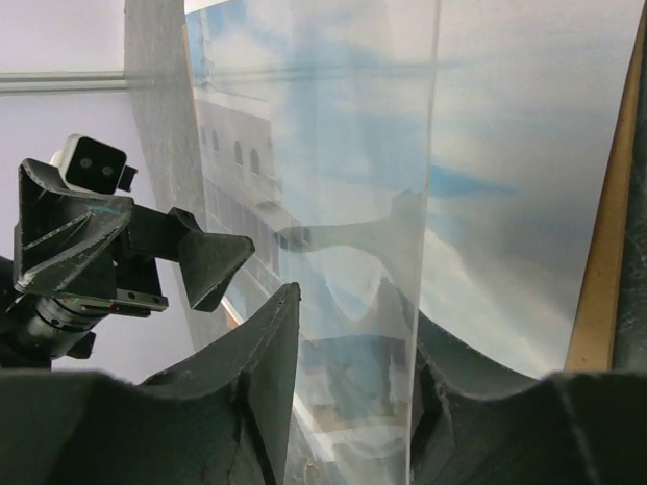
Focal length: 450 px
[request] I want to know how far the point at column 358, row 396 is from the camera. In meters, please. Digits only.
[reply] 0.247
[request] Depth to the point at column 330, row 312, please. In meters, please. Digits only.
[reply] 0.261
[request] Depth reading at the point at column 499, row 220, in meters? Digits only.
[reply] 0.140
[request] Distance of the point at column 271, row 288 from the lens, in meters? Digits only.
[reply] 0.350
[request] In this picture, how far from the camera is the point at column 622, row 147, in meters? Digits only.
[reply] 0.104
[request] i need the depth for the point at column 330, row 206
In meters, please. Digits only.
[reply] 0.236
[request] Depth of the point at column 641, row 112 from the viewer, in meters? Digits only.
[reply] 0.100
